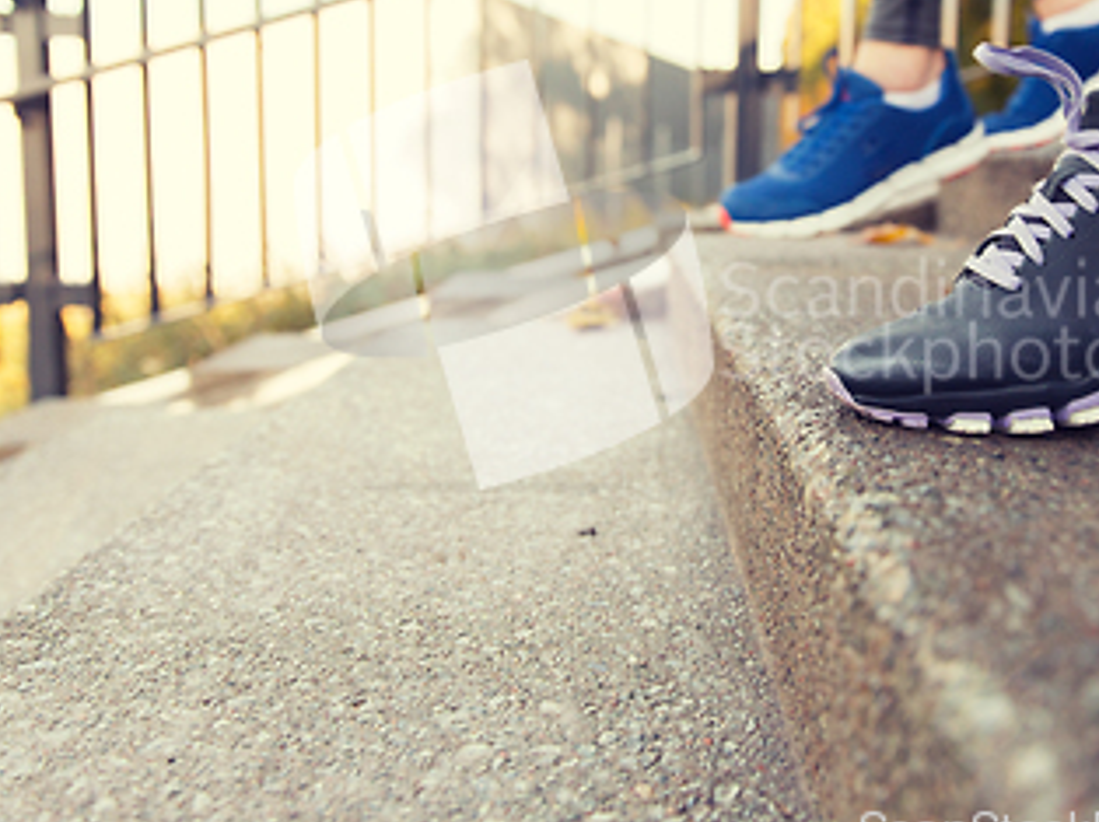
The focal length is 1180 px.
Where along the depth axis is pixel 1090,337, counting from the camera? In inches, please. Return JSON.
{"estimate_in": 19.2}
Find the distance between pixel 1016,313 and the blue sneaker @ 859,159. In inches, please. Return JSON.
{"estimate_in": 17.9}
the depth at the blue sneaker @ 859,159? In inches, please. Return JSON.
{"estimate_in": 36.8}
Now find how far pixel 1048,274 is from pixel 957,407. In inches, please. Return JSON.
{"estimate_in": 2.9}
